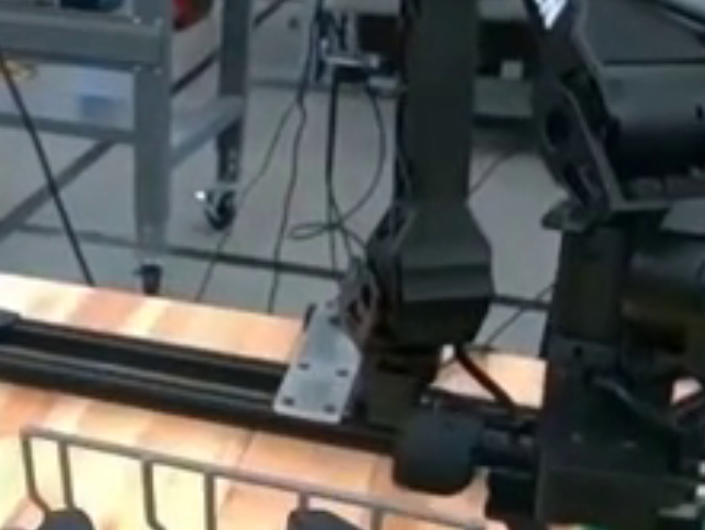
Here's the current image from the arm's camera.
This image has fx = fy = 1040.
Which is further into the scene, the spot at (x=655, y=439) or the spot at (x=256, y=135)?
the spot at (x=256, y=135)
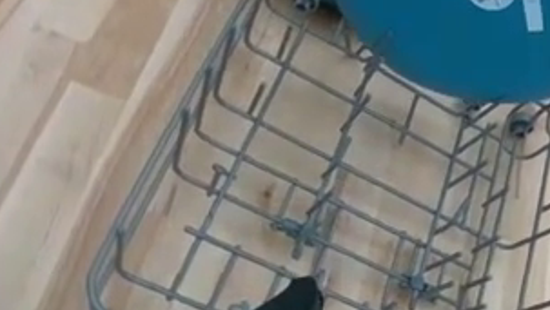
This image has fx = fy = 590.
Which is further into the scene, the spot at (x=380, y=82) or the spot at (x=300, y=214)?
the spot at (x=380, y=82)
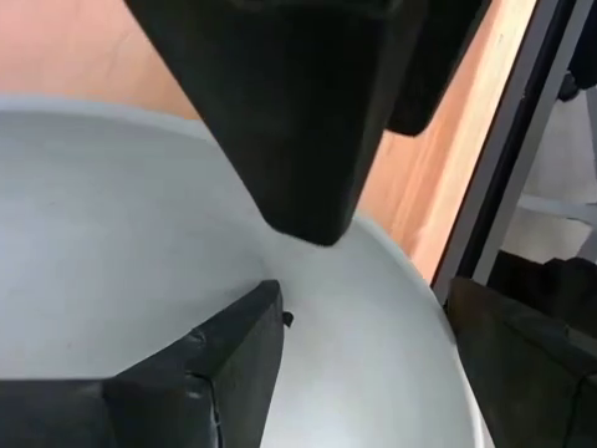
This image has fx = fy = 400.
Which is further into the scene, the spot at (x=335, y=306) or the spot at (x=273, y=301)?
the spot at (x=335, y=306)
